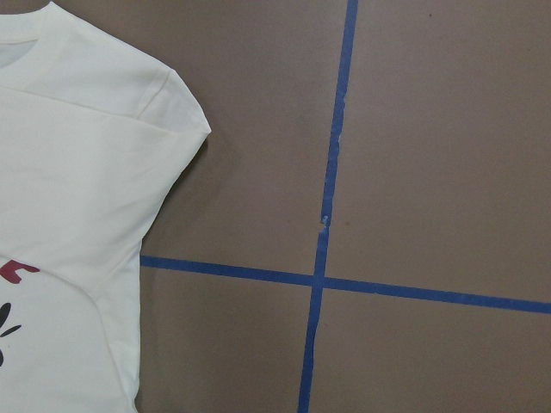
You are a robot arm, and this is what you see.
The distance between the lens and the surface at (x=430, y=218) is 374 millimetres.
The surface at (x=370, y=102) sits 379 millimetres from the camera.
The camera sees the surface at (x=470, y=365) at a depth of 368 millimetres.
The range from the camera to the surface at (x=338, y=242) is 372 millimetres.
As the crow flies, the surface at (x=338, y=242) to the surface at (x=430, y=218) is 89 millimetres.
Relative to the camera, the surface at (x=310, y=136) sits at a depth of 377 millimetres.
